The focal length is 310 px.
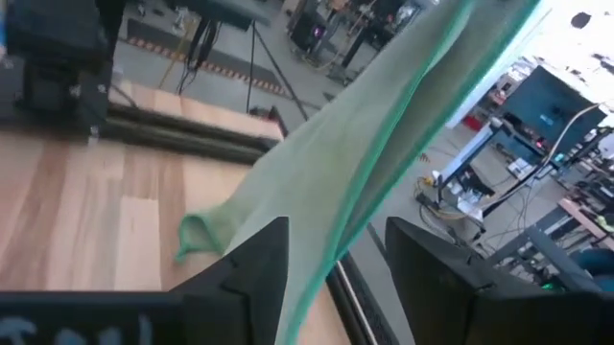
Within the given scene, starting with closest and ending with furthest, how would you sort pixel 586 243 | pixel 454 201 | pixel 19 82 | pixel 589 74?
pixel 19 82 < pixel 586 243 < pixel 454 201 < pixel 589 74

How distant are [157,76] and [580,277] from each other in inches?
129.60

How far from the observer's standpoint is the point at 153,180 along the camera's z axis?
16.85 inches

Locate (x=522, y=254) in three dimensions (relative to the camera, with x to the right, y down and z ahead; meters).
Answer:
(1.744, 0.654, 2.519)

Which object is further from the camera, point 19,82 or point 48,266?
point 19,82

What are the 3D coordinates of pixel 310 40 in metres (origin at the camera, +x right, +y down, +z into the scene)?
(0.028, -1.841, 4.285)

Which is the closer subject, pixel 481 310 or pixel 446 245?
pixel 481 310

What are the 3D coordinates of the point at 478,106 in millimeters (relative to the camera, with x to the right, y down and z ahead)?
(3006, -1195, 5488)

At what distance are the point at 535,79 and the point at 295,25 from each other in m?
2.984

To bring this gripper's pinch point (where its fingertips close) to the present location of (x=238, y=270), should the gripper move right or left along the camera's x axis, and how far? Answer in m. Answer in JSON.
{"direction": "left", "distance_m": 0.025}

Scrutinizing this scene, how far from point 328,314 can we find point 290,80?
334.3 cm

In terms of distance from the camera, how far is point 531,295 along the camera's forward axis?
0.159 ft

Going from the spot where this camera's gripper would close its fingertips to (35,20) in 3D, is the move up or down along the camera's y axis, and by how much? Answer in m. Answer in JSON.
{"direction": "up", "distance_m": 0.174}

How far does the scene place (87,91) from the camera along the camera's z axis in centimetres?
43.9

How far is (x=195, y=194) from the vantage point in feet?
1.480

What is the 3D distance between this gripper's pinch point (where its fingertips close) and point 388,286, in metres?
1.933

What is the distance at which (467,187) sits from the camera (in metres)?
3.264

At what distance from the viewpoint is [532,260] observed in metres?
2.452

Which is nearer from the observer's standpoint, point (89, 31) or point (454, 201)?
point (89, 31)

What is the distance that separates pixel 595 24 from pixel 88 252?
17.279 ft

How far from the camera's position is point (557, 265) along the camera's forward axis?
7.153ft

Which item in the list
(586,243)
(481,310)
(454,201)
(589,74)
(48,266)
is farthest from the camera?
(589,74)

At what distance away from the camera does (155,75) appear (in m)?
2.274

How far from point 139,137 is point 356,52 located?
448.2 cm

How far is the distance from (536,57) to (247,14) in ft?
15.759

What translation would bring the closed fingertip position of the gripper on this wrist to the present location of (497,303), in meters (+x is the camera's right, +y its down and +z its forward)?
(0.022, 0.004, -0.056)

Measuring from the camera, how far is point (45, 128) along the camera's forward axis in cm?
39.7
